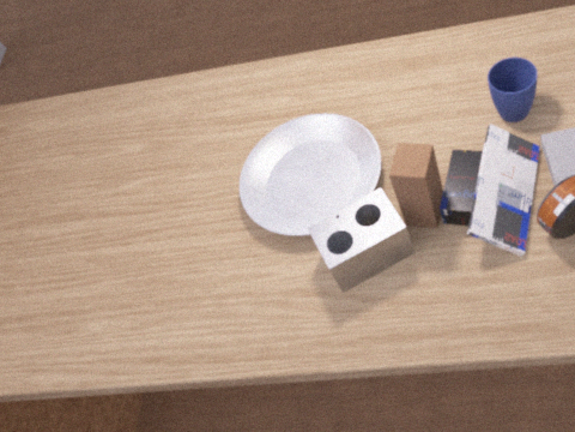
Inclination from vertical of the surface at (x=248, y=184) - 55°
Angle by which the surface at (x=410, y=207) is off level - 90°
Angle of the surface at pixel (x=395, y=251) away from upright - 0°
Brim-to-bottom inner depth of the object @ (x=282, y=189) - 2 cm
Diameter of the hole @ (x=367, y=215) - 4 cm
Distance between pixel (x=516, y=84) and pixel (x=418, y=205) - 26 cm
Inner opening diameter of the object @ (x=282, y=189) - 21 cm
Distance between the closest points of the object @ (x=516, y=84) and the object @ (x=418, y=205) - 14 cm
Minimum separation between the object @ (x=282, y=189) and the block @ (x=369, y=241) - 1 cm
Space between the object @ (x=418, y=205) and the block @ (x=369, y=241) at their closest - 1 cm
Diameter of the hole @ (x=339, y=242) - 4 cm
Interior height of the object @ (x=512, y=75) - 7 cm
